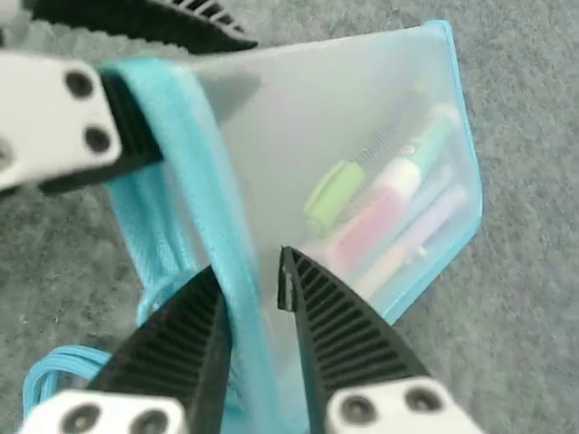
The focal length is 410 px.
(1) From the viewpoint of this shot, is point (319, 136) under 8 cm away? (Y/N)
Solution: N
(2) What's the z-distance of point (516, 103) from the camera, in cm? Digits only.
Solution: 31.5
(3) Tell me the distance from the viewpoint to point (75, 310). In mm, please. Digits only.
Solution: 184
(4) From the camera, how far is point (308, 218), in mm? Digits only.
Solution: 177
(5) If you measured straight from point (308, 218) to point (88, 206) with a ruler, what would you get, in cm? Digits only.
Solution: 10.5
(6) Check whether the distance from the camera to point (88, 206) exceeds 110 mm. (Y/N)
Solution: Y
